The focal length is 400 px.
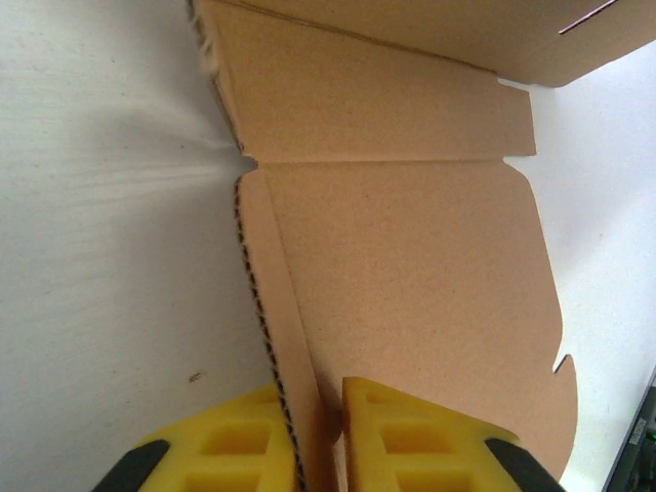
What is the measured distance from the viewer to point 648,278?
423mm

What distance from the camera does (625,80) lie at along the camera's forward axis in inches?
13.53

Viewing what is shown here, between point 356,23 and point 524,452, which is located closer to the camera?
point 524,452

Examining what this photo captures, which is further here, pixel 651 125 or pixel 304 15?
pixel 651 125

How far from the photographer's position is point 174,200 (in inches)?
3.47

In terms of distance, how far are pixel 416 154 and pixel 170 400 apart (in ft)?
0.372

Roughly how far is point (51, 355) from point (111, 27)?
6.4 centimetres

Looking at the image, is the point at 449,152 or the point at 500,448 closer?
the point at 500,448

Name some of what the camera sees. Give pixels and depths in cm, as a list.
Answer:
- flat panel (411, 267): 14.4 cm

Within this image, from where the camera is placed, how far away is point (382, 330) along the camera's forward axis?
13.1 centimetres

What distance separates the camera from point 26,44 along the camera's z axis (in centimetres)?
7.0

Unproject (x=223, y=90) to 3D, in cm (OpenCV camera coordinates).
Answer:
(-2.4, -3.7, 9.4)

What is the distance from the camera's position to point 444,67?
0.162m

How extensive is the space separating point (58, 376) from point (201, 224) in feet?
0.133

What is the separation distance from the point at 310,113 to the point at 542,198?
0.175 meters

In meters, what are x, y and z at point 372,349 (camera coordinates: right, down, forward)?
(0.015, 0.032, 0.126)

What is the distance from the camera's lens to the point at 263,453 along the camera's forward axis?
6.7 cm

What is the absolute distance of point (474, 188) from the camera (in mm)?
176
